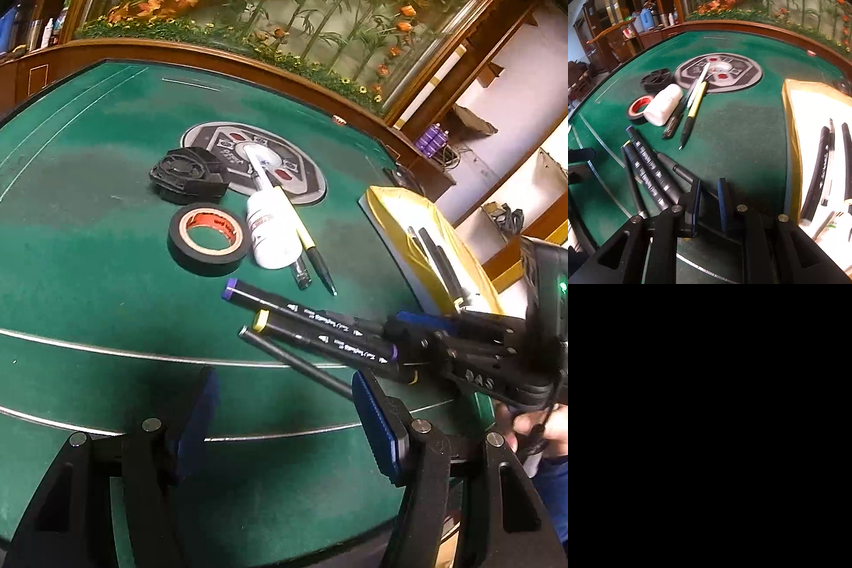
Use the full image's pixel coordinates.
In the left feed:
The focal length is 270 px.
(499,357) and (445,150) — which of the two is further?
(445,150)

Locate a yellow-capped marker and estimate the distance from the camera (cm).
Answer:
(325, 342), 17.7 cm

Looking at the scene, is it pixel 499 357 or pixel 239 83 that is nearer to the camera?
pixel 499 357

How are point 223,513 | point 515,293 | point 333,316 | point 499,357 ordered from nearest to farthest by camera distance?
1. point 223,513
2. point 499,357
3. point 333,316
4. point 515,293

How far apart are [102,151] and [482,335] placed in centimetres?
39.7

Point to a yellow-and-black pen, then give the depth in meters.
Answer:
(311,249), 0.232 meters

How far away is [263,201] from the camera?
199 millimetres

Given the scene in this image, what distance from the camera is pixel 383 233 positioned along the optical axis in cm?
31.5

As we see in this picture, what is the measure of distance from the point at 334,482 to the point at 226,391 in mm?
90

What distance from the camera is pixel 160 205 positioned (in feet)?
0.635

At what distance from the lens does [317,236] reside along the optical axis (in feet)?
0.855

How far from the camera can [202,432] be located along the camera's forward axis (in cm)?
8.2

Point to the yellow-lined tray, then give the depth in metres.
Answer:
[382, 206], 0.310 metres

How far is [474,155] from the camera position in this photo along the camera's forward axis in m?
1.258

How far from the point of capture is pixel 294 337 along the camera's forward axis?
168mm

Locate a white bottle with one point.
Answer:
(272, 232)

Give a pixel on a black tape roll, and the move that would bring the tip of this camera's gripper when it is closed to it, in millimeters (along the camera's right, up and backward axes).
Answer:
[205,238], offset (-59, 77, -65)

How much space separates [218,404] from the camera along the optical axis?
0.437 feet

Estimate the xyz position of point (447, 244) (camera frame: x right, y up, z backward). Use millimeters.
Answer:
(280, 72, -398)

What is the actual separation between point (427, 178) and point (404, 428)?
1700 millimetres

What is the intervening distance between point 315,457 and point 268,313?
0.316 ft

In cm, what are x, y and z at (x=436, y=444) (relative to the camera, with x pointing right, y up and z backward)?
(4.6, -4.7, -6.0)

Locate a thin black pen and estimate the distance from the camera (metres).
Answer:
(297, 365), 0.167 metres
